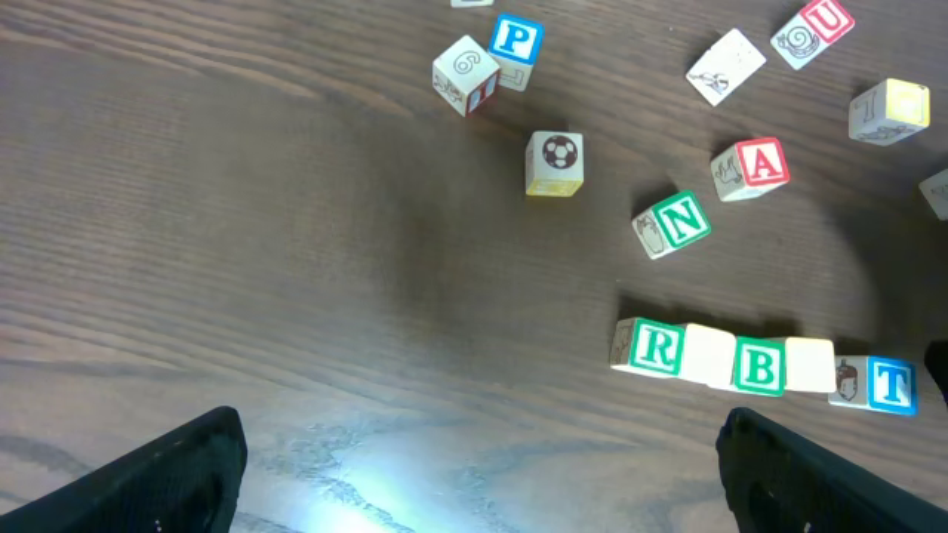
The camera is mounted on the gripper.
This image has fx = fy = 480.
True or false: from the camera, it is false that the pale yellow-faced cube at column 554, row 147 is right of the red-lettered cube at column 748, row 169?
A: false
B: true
B
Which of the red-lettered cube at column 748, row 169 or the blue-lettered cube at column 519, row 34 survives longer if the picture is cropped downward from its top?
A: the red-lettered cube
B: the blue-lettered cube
A
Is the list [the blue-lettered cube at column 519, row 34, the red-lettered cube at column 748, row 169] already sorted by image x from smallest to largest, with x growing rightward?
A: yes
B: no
A
